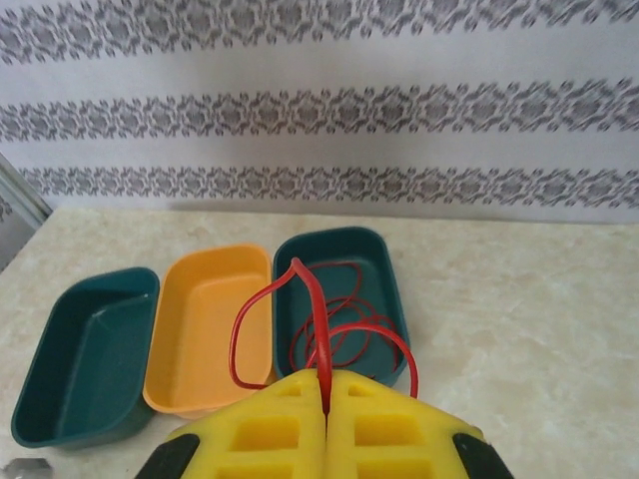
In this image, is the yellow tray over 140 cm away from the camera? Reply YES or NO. NO
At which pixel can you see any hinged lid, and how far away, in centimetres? I'd need a view that shows the hinged lid, and this one doesn't.
